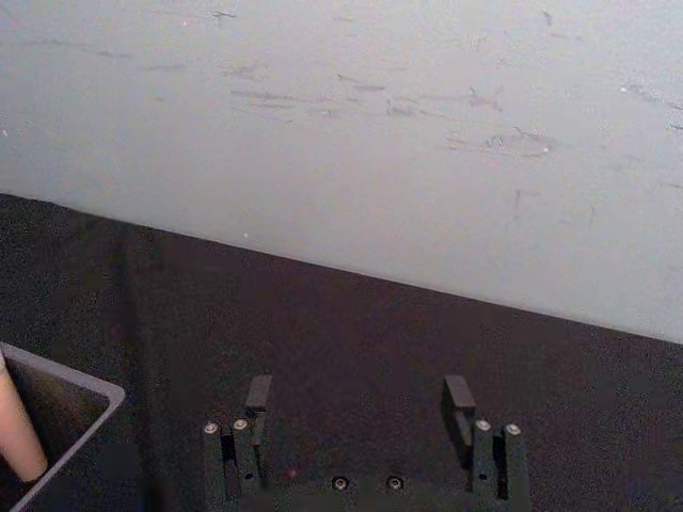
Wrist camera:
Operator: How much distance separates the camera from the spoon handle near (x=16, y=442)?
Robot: About 158 mm
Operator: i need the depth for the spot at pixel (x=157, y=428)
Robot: About 267 mm
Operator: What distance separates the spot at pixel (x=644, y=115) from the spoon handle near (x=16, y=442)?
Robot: About 415 mm
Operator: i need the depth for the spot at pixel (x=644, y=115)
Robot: About 306 mm
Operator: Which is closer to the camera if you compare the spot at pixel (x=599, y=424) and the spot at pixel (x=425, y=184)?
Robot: The spot at pixel (x=599, y=424)
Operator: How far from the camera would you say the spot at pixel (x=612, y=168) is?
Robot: About 329 mm
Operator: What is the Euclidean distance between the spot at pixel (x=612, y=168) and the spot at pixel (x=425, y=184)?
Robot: About 146 mm
